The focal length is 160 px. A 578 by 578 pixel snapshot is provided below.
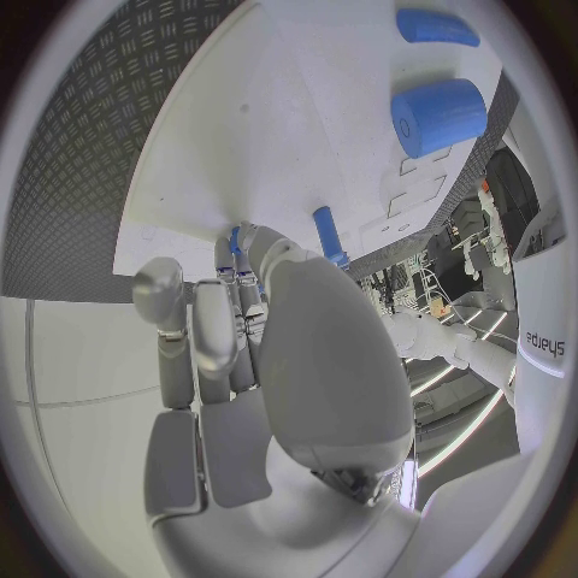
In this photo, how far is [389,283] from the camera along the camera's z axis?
76.9cm

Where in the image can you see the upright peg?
(328,235)
